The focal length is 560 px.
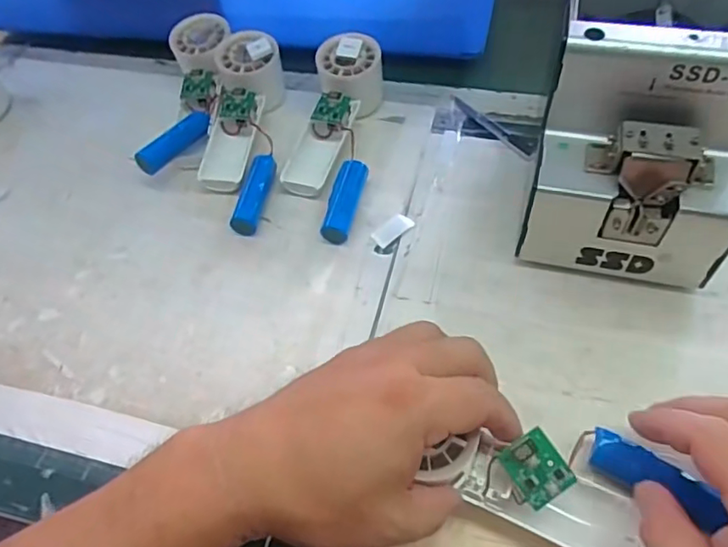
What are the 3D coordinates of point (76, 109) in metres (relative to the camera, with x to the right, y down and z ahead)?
(-0.278, -0.159, 0.543)

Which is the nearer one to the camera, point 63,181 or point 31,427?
point 31,427

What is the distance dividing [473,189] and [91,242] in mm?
313

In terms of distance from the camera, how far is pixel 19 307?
0.421 metres

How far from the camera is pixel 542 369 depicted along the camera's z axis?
1.197ft

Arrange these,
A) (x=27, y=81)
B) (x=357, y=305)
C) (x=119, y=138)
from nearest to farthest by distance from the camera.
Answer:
(x=357, y=305) → (x=119, y=138) → (x=27, y=81)

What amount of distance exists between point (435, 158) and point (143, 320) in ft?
0.891

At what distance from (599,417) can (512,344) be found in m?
0.069

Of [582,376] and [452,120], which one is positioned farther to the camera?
[452,120]

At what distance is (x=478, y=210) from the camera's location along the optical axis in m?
0.448

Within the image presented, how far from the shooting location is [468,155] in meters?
0.486

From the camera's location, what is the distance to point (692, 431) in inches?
10.07

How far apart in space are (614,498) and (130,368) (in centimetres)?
31.2

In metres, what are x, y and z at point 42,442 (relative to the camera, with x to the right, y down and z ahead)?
(-0.206, 0.108, 0.360)

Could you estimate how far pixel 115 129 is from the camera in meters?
0.525

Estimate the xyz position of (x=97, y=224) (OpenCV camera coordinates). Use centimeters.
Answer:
(-22.0, -4.0, 46.2)

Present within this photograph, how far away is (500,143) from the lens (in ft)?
1.599

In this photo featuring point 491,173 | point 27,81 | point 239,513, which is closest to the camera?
point 239,513

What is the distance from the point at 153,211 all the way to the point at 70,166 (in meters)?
0.103

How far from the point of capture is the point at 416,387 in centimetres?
25.8

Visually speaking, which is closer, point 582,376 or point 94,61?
point 582,376

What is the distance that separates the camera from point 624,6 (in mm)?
379

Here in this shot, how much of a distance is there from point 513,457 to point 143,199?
359 millimetres
